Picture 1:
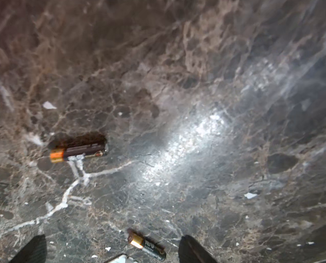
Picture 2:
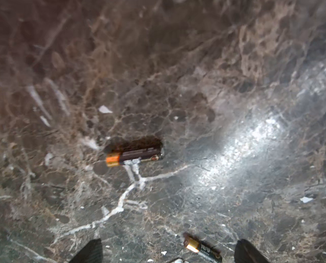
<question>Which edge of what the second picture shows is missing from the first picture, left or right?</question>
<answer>Left</answer>
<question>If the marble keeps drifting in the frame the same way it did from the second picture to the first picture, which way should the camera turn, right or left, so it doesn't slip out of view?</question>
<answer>Left</answer>
